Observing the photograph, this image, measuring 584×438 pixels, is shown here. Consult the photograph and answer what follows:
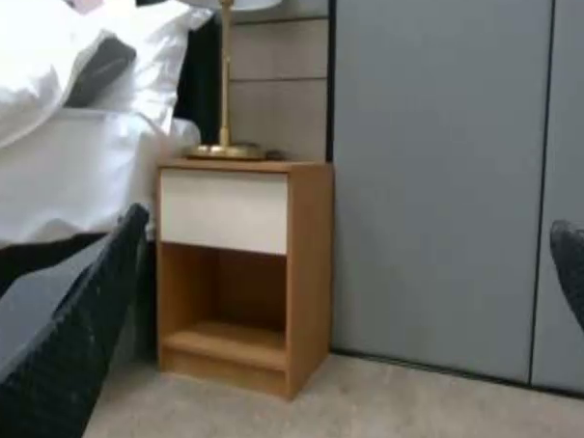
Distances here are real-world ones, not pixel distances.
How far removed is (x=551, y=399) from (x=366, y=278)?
520 mm

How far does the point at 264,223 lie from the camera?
3.608ft

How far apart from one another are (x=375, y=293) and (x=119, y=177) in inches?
27.81

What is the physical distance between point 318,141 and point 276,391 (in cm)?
54.1

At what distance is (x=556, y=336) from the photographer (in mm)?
1130

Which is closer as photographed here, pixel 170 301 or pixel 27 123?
pixel 27 123

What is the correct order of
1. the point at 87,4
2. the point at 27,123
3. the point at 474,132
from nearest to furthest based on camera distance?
the point at 27,123 < the point at 474,132 < the point at 87,4

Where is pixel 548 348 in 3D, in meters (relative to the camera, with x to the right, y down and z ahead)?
(0.642, 0.244, 1.138)

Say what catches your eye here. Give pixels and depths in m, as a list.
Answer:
- lamp (225, 10): 1.256 m

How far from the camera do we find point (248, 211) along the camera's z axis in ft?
3.66

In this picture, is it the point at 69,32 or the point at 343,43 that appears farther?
the point at 343,43

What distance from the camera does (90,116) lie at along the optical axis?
1065 millimetres

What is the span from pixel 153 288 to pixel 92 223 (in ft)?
1.04

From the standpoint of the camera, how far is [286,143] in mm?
1395

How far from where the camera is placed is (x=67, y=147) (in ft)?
3.27

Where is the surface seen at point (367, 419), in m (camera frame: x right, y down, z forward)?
(0.166, 0.333, 1.025)

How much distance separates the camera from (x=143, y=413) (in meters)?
1.04

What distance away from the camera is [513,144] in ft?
3.76
